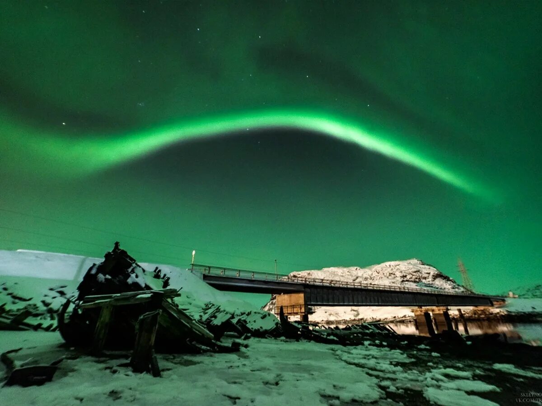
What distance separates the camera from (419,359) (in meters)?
8.92

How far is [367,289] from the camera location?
40062 mm

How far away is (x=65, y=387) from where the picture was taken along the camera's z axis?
146 inches

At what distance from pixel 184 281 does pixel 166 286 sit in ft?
55.0

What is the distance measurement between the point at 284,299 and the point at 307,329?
65.7ft

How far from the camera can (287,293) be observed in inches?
1391

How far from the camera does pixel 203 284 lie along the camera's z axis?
25.9 m

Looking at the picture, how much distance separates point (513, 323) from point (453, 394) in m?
71.4

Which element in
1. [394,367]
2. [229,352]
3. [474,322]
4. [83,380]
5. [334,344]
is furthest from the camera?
[474,322]

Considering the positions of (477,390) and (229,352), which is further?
(229,352)

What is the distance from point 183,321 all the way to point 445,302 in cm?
6501

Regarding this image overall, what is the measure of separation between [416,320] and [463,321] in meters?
14.8

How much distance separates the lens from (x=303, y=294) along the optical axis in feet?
111

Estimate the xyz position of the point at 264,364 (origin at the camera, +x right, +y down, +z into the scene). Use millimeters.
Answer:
(-185, 4584, 6691)

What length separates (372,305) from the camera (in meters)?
40.6

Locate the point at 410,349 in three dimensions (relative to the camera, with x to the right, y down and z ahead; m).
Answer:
(7.21, 7.60, 12.23)

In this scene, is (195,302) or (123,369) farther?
(195,302)

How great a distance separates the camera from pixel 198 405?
332 cm

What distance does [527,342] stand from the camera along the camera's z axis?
22172mm

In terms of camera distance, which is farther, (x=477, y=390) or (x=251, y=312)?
(x=251, y=312)

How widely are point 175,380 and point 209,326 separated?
730cm

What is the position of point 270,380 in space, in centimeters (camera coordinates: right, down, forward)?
(-1, 375, 498)

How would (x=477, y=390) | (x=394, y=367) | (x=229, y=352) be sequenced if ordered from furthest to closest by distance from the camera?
(x=229, y=352)
(x=394, y=367)
(x=477, y=390)
